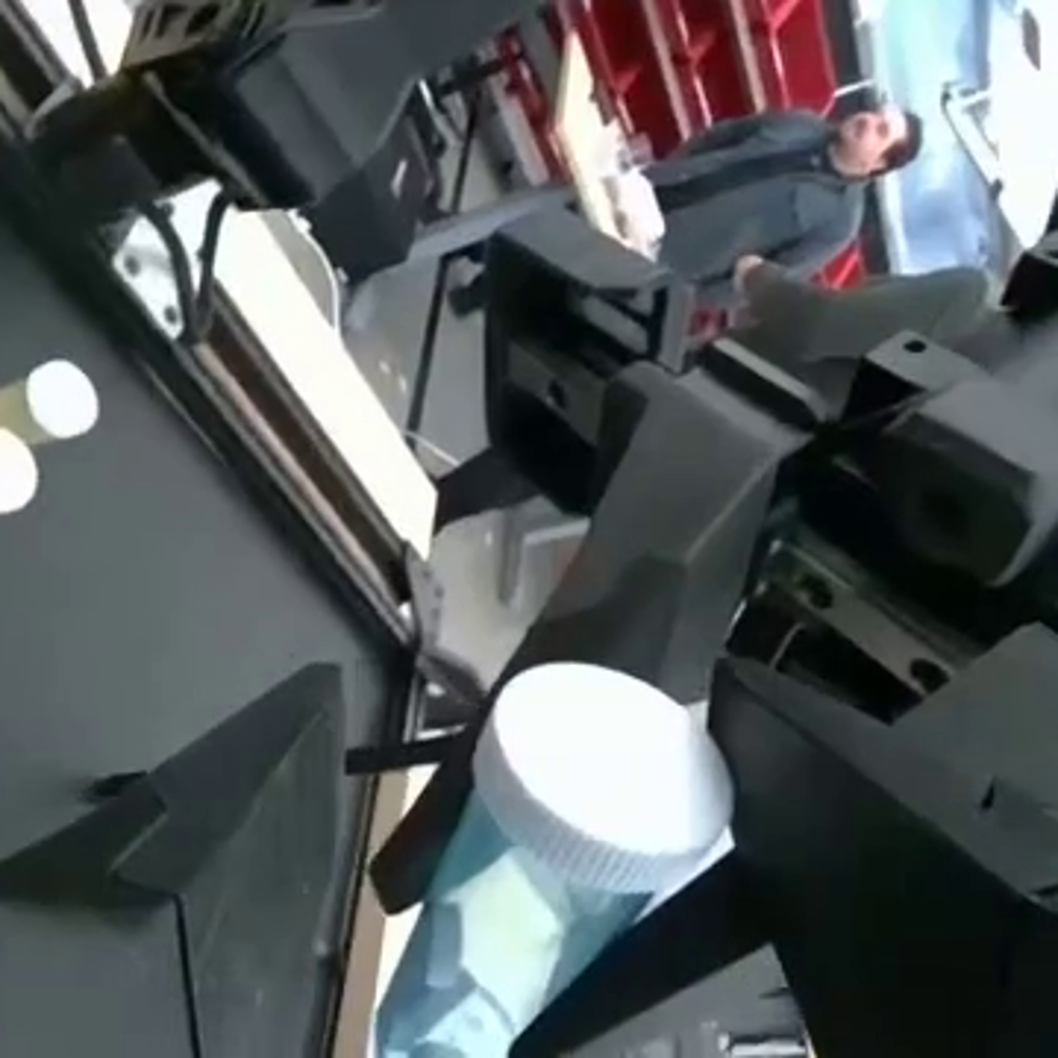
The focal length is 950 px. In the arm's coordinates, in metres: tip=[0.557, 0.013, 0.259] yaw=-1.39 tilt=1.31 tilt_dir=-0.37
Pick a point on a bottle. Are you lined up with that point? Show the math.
Bottle: pixel (501, 880)
Spot straight below the gripper: (525, 697)
Offset right in the image ~ -0.002 m
Offset up in the image ~ -0.020 m
Image right, in the arm's axes = (cos(yaw), sin(yaw)) = (cos(-1.39), sin(-1.39)) = (0.180, -0.984)
Image up, in the arm's axes = (-sin(yaw), cos(yaw)) = (0.984, 0.180)
Move = offset right * image right + offset up * image up = -0.002 * (0.180, -0.984) + (-0.020) * (0.984, 0.180) = (-0.020, -0.002) m
Goal = tip + move = (0.557, 0.013) + (-0.020, -0.002) = (0.537, 0.011) m
Length of the move = sqrt((-0.020)**2 + (-0.002)**2) = 0.02010 m
Lined up (within 0.02 m)? 0.02010 >= 0.02, so no
